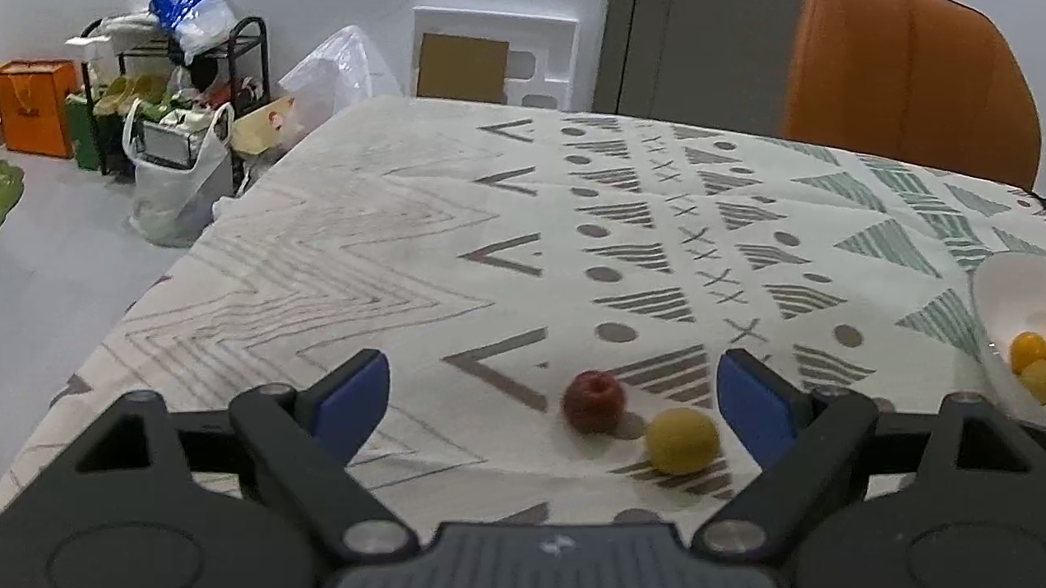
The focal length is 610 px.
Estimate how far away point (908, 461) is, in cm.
8.5
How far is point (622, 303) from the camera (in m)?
0.289
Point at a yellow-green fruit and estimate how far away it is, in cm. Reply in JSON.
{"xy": [681, 440], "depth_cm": 20.6}
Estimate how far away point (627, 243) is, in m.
0.344
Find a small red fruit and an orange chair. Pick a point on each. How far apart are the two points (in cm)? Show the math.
Small red fruit: at (594, 400), depth ~ 22.2 cm
Orange chair: at (911, 75), depth ~ 74.2 cm
Offset in the image plane ~ 55.2 cm
Depth offset = 74.2 - 22.2 = 52.0 cm
Total distance = sqrt(offset in the image plane**2 + depth offset**2) = sqrt(55.2**2 + 52.0**2) = 75.8 cm
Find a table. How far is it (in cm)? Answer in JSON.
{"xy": [364, 239], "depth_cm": 31.7}
